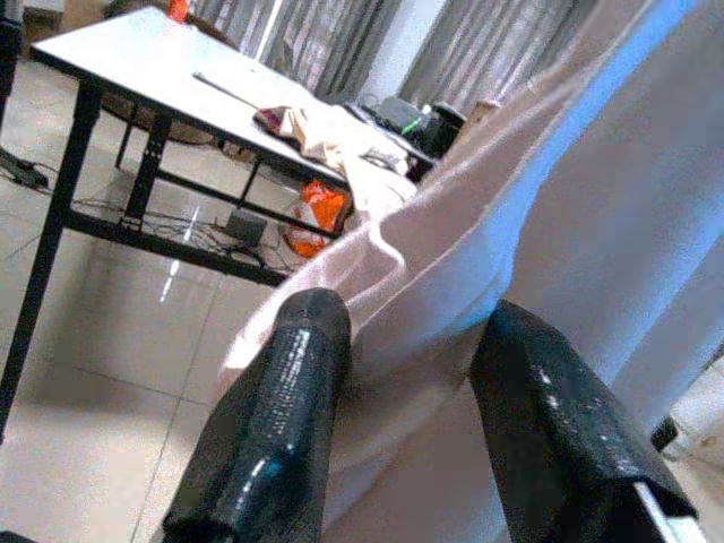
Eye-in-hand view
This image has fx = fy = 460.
[request] Tell me the distance from the camera to the point at (421,421).
[reply] about 91 mm
[request] Which is farther out, the point at (275,405) or the point at (300,109)?
[reply] the point at (300,109)
[request] The point at (74,224) — depth?
[reply] about 710 mm
[request] How far from the camera would you say the point at (446,389) is?
[reply] about 87 mm
[request] Depth reading at the point at (104,395)?
[reply] about 963 mm
